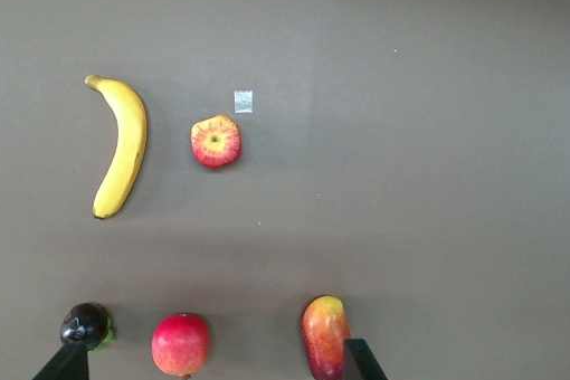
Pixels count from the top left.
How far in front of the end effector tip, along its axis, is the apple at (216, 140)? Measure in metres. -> around 0.379 metres
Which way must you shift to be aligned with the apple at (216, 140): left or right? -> left
